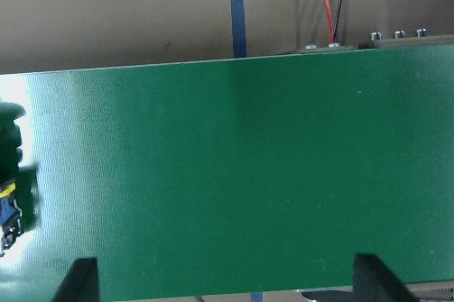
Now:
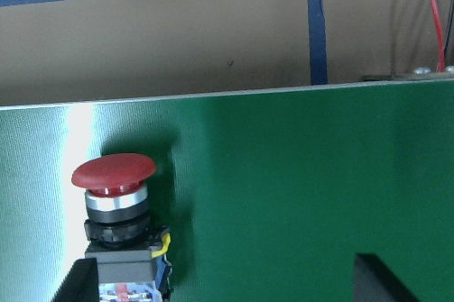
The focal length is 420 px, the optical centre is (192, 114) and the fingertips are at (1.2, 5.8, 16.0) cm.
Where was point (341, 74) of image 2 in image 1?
[257, 53]
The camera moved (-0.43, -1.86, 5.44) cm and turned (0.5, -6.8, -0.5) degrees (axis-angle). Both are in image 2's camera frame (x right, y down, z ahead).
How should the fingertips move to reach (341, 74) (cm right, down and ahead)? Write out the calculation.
Match in image 1: (257, 53)
Lens distortion: small
Corrected for the turn = (257, 53) rotated by (-0.5, 6.8, 0.5) degrees = (310, 56)
Parallax in x = 310 - 341 = -31 px
Pixels from centre = 310 - 192 = 118 px
Depth = (focal length × move right - pixels from centre × move ahead) / parallax = (420 × (-0.43) - 118 × 5.44) / (-31) = (-180.6 - 641.92) / (-31) = -822.52 / (-31) = 26.5 cm
Right of the camera = (x - centre x) × depth / focal length = (341 - 192) × 26.5 / 420 = 9.4 cm
Down from the camera = (y - centre y) × depth / focal length = (74 - 114) × 26.5 / 420 = -2.5 cm
From the fingertips = (right, down, depth) - fingertips = (9.4, -2.5, 26.5) - (1.2, 5.8, 16.0) = (8.2, -8.3, 10.5) cm
Would the fingertips close on that exact spot? no
